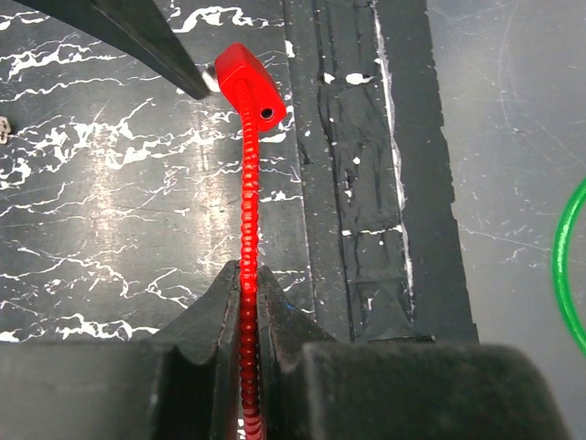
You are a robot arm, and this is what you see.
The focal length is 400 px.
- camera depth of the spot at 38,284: 41.7 centimeters
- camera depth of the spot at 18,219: 42.3 centimeters
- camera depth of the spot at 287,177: 42.9 centimeters
